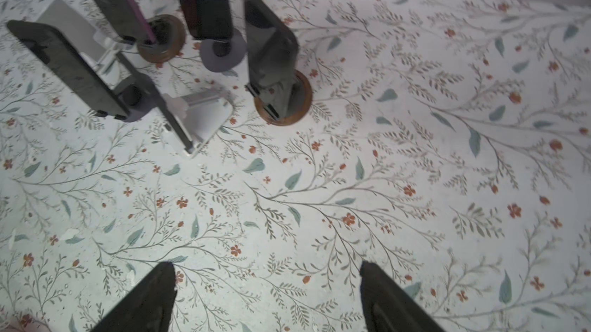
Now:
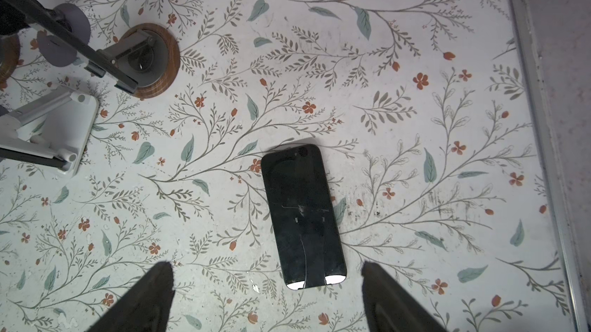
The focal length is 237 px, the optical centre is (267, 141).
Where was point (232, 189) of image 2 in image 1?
[321, 230]
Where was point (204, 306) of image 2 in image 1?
[263, 323]
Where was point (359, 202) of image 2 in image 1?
[433, 292]
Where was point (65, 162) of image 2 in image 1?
[191, 147]
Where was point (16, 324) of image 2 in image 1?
[90, 262]
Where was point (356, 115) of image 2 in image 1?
[449, 215]
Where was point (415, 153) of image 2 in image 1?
[494, 271]
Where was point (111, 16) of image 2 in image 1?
hidden
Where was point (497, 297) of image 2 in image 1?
out of view
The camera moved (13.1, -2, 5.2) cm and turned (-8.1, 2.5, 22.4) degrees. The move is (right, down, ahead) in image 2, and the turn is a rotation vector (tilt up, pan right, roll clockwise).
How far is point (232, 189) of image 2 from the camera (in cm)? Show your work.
In image 1: (321, 230)
Lens distortion: small
Without the rotation = (321, 230) rotated by (8.1, -2.5, -22.4) degrees = (331, 170)
Disparity in x = 331 - 232 = 99 px
Pixels from centre = 331 - 267 = 64 px
Depth = (focal length * move right - pixels from centre * move ahead) / disparity = (237 * 13.1 - 64 * 5.2) / 99 = (3104.7 - 332.8) / 99 = 2771.9 / 99 = 28.0 cm
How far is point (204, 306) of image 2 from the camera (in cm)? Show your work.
In image 1: (263, 323)
Lens distortion: small, but non-square pixels can throw off triangulation
Depth by eye ≈ 28.4 cm
